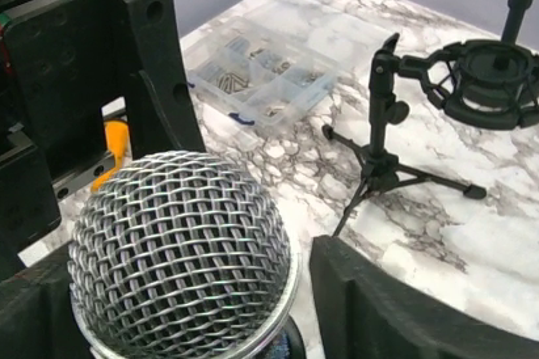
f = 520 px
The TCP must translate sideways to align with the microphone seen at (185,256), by 0.1 inches left.
